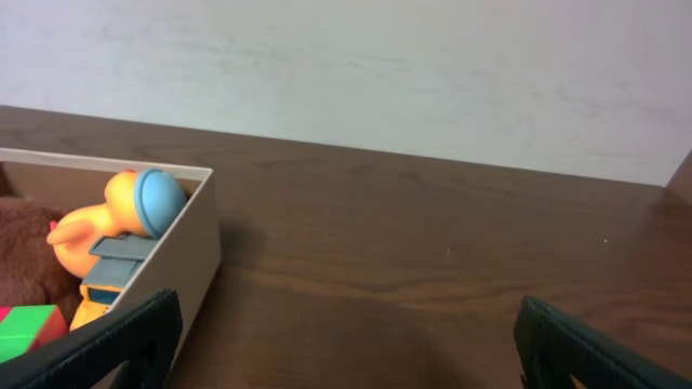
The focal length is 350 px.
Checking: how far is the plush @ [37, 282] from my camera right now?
0.231 meters

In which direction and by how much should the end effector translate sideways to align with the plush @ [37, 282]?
0.204 meters to the left

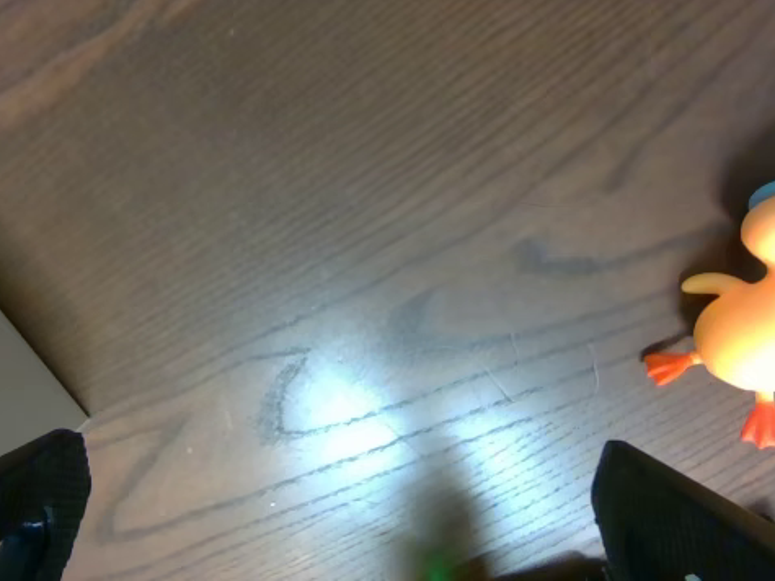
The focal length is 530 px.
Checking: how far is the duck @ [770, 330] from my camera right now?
0.229 meters

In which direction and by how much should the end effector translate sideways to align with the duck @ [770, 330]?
0.191 meters to the right

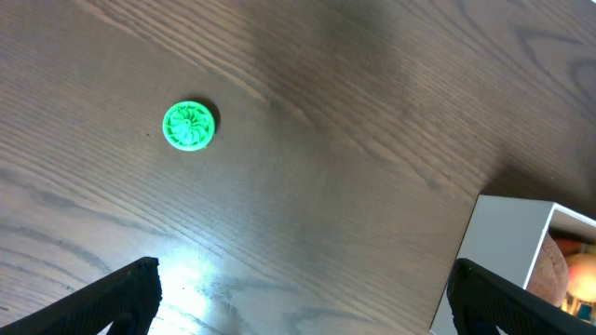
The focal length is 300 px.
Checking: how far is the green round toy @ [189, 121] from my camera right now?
0.314 meters

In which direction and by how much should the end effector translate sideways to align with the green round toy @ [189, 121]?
0.115 meters to the left

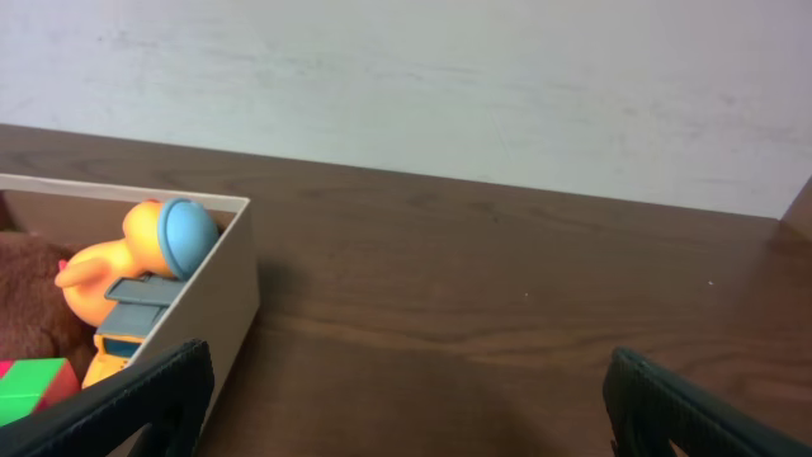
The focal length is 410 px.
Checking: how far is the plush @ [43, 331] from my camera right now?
0.231 meters

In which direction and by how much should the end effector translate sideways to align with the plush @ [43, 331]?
0.204 meters to the left

